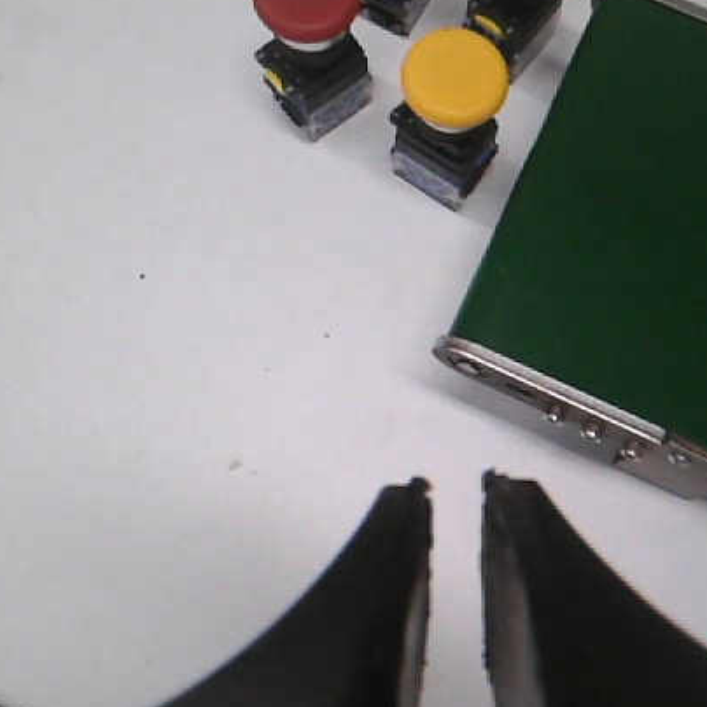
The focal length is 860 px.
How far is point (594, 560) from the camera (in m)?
0.099
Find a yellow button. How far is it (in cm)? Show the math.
Pixel: (455, 72)
Edge pixels: (401, 78), (508, 78)
Span in the image = 508 - 401 = 107 px
True span ≈ 3.8 cm
Distance = focal length * true span / span in the image = 860 * 3.8 / 107 = 30.5 cm
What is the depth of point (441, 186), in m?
0.355
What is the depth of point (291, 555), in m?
0.331
